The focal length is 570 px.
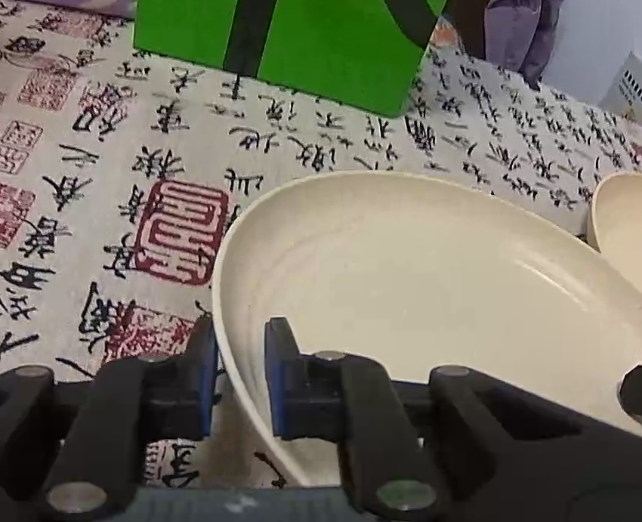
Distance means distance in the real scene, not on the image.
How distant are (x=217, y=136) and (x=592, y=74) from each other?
1565mm

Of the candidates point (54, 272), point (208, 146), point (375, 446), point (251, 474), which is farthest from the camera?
point (208, 146)

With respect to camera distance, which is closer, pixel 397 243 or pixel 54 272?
pixel 54 272

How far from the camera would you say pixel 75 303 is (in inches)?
7.91

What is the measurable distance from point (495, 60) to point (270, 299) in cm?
90.8

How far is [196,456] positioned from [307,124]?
0.674 feet

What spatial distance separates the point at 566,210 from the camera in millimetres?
347

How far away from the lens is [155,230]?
23.6 centimetres

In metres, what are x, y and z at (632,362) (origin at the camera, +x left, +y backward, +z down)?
(-0.140, -0.223, 0.048)

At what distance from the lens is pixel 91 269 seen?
0.21 metres

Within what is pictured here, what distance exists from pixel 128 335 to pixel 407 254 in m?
0.12

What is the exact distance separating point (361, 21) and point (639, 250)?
0.24m

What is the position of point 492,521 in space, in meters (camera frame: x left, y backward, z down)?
(-0.021, -0.059, 0.030)

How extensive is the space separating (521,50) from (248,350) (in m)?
0.98

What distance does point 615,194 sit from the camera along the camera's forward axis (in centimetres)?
34.5

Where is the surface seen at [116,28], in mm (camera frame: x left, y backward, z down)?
(132, -329, -151)

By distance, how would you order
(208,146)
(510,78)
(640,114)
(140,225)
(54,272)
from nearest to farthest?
(54,272), (140,225), (208,146), (510,78), (640,114)

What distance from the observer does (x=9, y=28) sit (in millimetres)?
296

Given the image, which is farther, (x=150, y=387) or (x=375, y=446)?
(x=150, y=387)

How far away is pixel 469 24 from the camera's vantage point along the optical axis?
0.94 m

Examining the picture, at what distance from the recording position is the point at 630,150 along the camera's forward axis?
0.45 meters

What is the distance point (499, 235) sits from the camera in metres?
0.26

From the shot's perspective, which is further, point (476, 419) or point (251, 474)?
point (251, 474)
